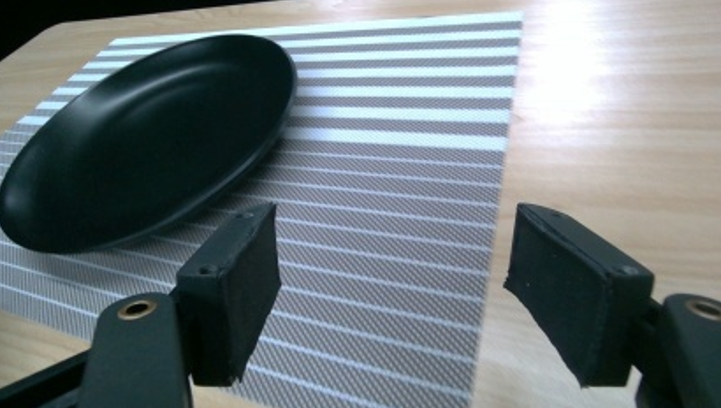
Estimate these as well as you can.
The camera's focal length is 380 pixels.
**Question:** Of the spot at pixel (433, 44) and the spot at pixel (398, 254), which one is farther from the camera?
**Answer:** The spot at pixel (433, 44).

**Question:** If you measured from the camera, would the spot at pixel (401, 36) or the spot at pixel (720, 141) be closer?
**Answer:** The spot at pixel (720, 141).

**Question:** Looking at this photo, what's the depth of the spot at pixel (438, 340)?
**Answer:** Approximately 15.5cm.

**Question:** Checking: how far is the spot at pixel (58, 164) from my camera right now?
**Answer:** Approximately 28.4cm.

